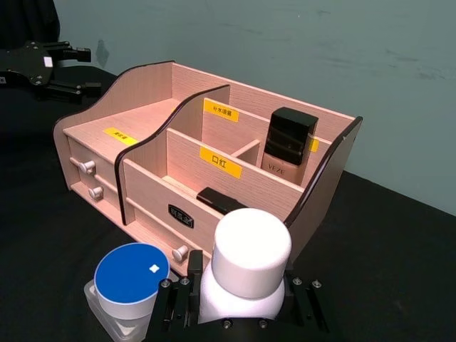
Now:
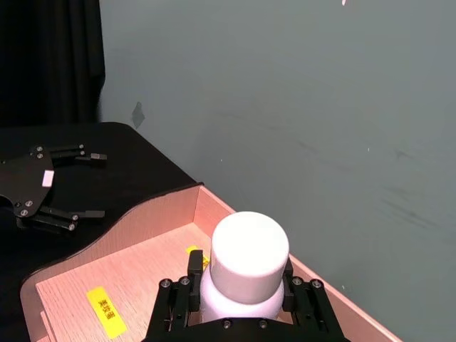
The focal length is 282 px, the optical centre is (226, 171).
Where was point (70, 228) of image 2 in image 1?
[77, 93]
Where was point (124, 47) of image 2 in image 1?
out of view
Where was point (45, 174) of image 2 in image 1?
[44, 59]
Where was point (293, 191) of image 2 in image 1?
[249, 75]
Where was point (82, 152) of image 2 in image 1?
[69, 47]
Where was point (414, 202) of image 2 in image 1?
[335, 50]
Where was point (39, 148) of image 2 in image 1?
[33, 43]
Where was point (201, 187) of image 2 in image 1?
[173, 63]
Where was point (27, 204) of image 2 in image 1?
[39, 77]
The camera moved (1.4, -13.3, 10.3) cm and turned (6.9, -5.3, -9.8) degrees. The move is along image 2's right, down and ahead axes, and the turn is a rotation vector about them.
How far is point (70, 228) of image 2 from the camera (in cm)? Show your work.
In image 1: (77, 93)
Lens distortion: small
Corrected for the turn = (77, 93) rotated by (-6.9, 5.3, 9.8) degrees = (124, 111)
Shift in y = 111 - 228 = -117 px
Pixels from centre = 111 - 171 = -60 px
Depth = (focal length · move down - pixels from centre · move ahead) / shift = (282 · (-13.3) - (-60) · 10.3) / (-117) = (-3750.6 - (-618)) / (-117) = -3132.6 / (-117) = 26.8 cm
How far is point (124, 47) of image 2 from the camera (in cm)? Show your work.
In image 1: out of view, so can't triangulate
Estimated depth ≈ 73.7 cm
